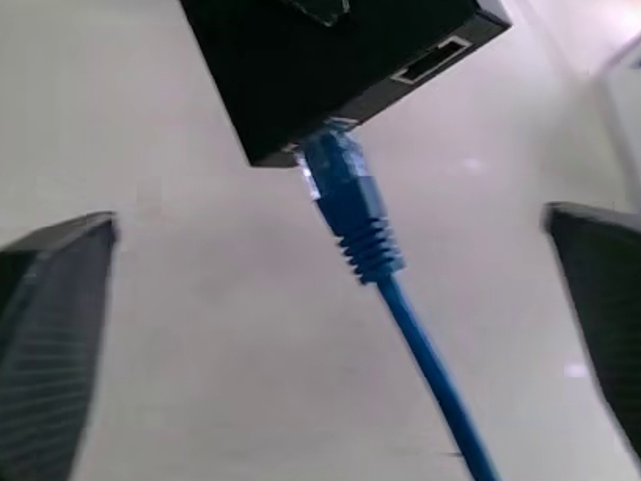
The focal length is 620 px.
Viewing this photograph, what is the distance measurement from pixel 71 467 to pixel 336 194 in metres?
0.076

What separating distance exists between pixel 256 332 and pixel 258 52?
84 millimetres

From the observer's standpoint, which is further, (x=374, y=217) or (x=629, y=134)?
(x=629, y=134)

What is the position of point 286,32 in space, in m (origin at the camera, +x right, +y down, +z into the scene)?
(-0.008, -0.046, 0.135)

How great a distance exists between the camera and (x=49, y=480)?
2.81 inches

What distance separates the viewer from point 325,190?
13.5cm

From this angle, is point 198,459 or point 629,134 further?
point 629,134

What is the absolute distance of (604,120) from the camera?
352 millimetres

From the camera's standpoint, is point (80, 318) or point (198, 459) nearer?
point (80, 318)

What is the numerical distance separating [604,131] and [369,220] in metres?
0.264

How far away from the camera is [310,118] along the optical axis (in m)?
0.135

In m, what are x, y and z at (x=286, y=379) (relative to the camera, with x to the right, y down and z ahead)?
(-0.010, 0.041, 0.186)

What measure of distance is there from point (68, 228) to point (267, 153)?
0.062m

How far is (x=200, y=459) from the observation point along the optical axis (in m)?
0.170

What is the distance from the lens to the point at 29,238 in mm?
84

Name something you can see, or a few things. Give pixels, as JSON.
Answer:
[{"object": "blue Ethernet cable", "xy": [374, 236]}]

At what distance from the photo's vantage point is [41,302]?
70 millimetres

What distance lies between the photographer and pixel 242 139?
0.146 m
